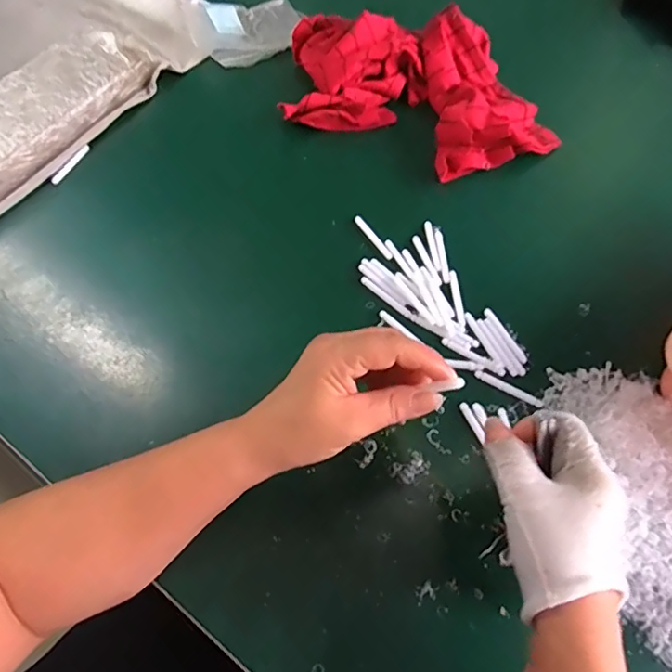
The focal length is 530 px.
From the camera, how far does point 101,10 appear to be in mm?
711

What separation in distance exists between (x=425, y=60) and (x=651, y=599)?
0.564 meters

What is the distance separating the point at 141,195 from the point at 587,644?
550mm

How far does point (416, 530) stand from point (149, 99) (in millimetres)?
556

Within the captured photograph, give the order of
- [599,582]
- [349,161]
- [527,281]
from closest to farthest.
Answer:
[599,582] → [527,281] → [349,161]

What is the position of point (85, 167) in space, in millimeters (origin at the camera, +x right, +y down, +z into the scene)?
(-272, -183, 571)

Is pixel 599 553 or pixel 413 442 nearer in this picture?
pixel 599 553

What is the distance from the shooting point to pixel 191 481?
0.336m

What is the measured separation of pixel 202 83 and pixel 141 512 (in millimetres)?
512

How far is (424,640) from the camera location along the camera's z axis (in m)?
0.364

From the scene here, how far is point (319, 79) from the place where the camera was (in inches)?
23.79

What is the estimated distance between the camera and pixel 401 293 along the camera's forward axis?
1.604 ft

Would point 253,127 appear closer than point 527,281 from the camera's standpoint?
No

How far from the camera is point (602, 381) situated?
0.444 metres

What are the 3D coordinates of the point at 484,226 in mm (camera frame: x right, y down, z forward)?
(152, -111, 538)

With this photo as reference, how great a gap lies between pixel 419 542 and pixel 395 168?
0.381m

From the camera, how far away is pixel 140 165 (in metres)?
0.587

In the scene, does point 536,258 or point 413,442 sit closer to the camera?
point 413,442

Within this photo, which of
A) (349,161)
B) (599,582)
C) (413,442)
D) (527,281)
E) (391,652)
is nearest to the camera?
(599,582)

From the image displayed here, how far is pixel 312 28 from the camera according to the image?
2.086 feet

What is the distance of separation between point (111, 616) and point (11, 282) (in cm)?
32.6

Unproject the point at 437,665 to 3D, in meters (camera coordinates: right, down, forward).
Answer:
(0.067, 0.219, 0.357)

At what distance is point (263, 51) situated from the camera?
2.176 feet
